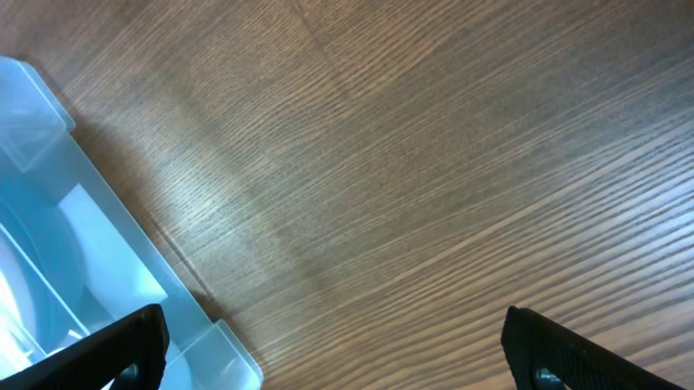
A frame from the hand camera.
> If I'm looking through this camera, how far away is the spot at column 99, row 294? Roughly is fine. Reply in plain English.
12 inches, roughly.
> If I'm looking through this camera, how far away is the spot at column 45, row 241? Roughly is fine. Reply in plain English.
11 inches, roughly.
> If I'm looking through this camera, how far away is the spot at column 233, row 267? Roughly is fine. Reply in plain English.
11 inches, roughly.
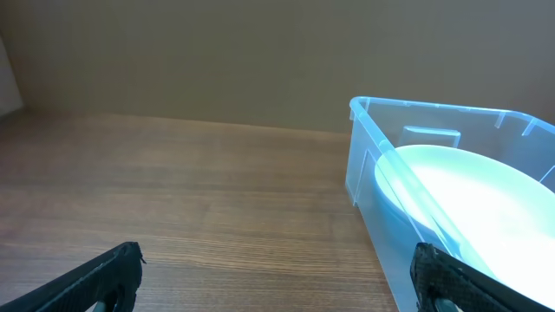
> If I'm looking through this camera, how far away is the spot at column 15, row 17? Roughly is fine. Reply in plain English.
20 inches, roughly.
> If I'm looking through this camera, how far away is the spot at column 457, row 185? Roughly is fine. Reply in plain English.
15 inches, roughly.
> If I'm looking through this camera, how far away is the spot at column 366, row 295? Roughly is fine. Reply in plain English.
11 inches, roughly.
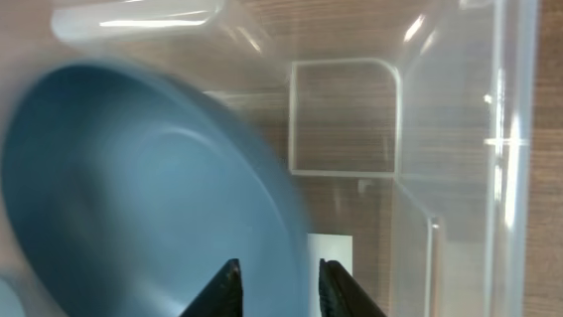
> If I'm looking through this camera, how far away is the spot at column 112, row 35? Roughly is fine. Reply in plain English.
10 inches, roughly.
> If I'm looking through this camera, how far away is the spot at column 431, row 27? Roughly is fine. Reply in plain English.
8 inches, roughly.
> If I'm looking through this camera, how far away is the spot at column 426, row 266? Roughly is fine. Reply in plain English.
8 inches, roughly.
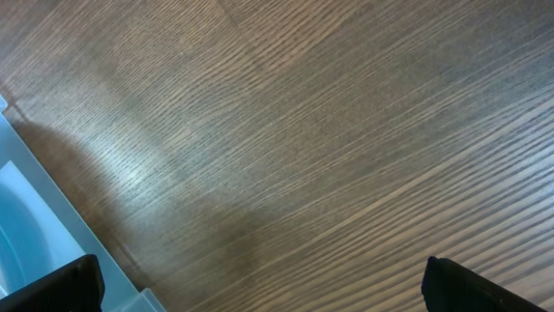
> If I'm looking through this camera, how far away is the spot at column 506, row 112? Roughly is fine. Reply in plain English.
9 inches, roughly.
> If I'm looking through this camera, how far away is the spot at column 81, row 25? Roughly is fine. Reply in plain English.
10 inches, roughly.
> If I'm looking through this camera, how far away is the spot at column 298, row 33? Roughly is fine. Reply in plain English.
9 inches, roughly.
